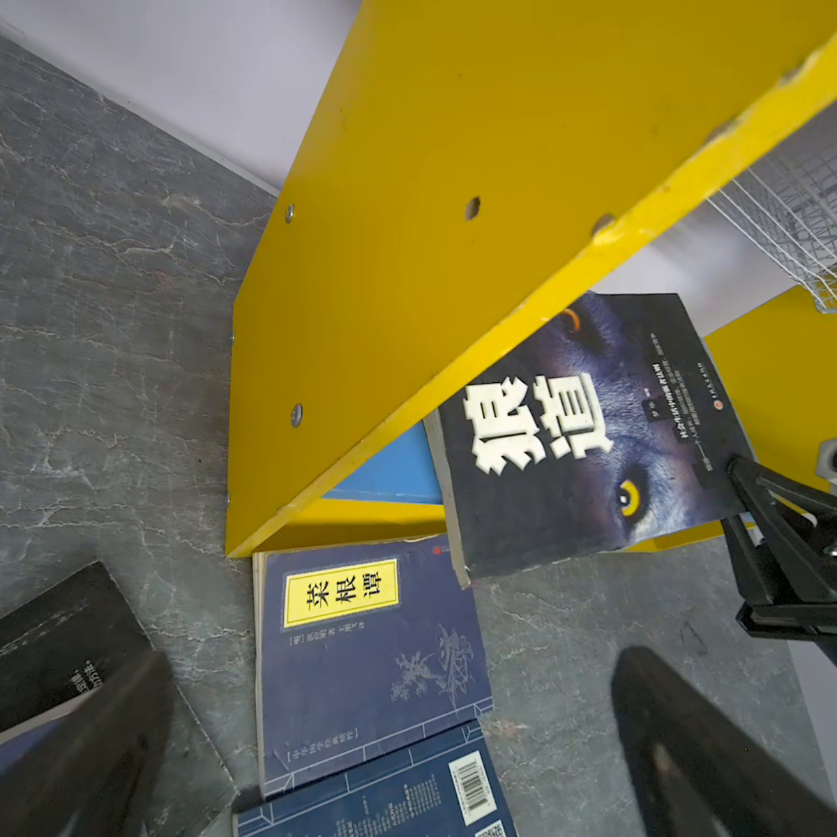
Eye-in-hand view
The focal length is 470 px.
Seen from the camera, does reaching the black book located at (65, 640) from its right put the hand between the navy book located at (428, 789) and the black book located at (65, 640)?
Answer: Yes.
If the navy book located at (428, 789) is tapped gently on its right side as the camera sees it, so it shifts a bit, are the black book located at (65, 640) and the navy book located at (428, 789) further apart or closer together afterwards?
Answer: Closer together.
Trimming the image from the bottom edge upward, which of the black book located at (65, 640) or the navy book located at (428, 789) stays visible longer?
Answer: The black book.
